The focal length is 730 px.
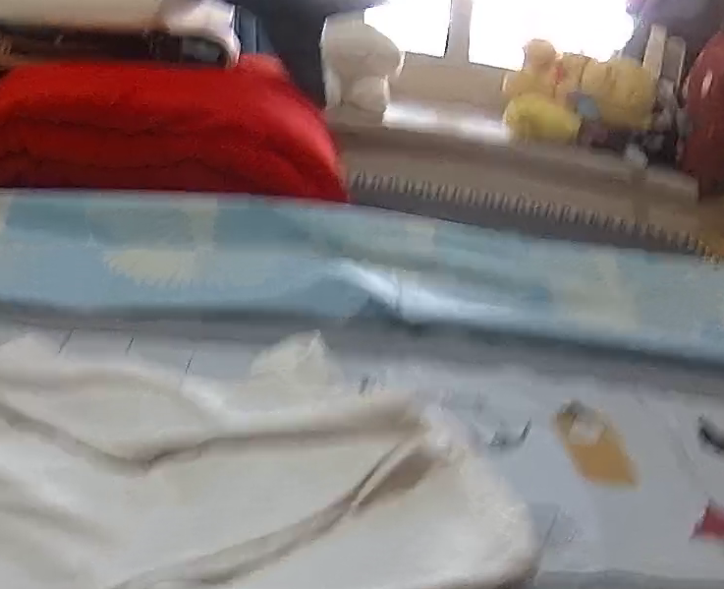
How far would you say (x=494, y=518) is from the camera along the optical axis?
18.59 inches

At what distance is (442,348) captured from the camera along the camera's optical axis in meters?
0.815

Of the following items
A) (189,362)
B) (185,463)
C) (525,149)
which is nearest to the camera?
(185,463)

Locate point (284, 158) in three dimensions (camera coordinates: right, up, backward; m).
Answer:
(-0.101, 0.187, -0.999)

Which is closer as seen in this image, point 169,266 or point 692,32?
point 169,266

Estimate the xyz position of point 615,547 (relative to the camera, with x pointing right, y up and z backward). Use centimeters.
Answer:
(19.8, -18.1, -51.5)

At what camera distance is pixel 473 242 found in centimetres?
106.7

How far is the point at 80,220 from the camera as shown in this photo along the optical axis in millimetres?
959

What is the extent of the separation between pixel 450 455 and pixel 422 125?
109.9 cm

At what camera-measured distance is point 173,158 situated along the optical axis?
3.196ft

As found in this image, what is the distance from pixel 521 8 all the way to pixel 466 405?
1920mm

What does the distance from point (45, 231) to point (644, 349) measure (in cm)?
80.7

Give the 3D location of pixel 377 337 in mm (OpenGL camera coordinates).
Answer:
(17, -47, -820)

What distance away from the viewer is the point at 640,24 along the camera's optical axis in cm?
189.3

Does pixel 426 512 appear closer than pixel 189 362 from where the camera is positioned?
Yes

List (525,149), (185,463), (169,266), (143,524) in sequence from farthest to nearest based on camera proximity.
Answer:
(525,149) > (169,266) > (185,463) > (143,524)

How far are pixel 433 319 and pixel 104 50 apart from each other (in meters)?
0.638

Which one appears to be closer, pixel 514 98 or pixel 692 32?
pixel 514 98

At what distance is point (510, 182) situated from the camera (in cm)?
153.8

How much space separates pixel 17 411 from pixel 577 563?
0.455 m

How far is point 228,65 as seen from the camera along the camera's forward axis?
3.563 feet

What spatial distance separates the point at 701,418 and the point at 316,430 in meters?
0.481

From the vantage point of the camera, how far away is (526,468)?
1.994 feet
